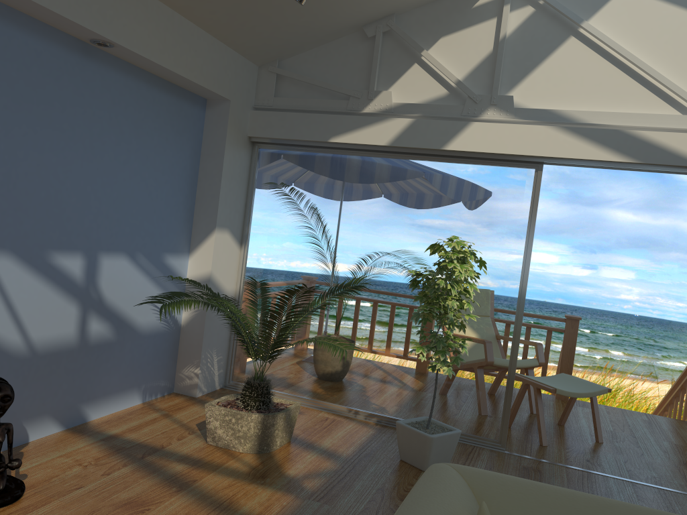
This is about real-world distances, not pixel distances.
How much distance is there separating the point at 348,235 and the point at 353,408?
1.29 m

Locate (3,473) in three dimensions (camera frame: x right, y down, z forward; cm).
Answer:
(-148, 94, 259)

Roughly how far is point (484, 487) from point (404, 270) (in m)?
2.62

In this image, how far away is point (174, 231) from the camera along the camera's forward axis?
422 centimetres

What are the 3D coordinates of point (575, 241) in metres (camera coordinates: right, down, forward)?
(3.91, -0.27, 10.04)

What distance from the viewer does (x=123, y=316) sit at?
3.83 metres

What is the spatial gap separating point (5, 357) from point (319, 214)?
2.31 metres

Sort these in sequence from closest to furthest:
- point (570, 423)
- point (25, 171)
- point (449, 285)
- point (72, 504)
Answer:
1. point (72, 504)
2. point (25, 171)
3. point (449, 285)
4. point (570, 423)

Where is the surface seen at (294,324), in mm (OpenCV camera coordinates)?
(-312, 422, 3765)

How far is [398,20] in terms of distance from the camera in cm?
433

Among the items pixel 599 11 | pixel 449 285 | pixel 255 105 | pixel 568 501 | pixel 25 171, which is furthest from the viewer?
pixel 255 105

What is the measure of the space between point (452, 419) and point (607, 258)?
683 cm

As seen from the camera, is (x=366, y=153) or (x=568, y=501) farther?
(x=366, y=153)

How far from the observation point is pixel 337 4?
397 centimetres

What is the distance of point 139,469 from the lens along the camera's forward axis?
3.06m

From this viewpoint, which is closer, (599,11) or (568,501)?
(568,501)

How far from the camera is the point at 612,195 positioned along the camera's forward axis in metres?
9.87

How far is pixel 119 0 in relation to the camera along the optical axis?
125 inches

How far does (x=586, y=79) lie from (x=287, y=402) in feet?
9.38

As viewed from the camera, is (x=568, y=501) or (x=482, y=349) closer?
(x=568, y=501)

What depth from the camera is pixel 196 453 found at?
132 inches

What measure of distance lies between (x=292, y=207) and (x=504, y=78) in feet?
5.91

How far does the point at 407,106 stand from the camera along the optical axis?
4248mm
